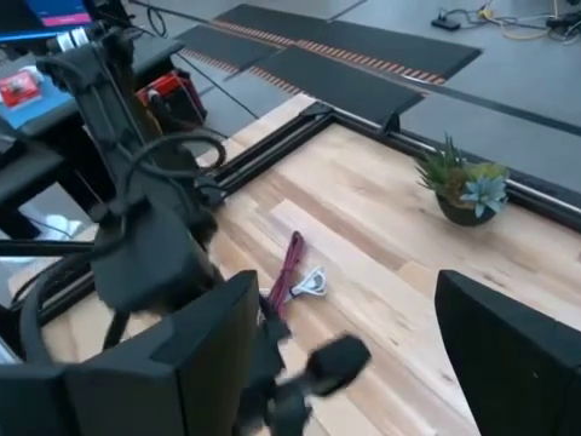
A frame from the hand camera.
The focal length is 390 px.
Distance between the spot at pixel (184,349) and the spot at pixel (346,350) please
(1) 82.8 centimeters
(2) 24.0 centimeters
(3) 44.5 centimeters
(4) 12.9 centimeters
(2)
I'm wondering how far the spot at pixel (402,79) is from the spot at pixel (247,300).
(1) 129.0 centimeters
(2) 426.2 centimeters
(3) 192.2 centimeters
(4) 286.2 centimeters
(4)
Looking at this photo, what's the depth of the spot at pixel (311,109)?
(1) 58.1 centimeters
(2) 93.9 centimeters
(2)
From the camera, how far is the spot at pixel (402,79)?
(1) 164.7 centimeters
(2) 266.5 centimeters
(2)
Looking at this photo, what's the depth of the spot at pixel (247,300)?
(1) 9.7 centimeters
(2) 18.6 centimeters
(1)
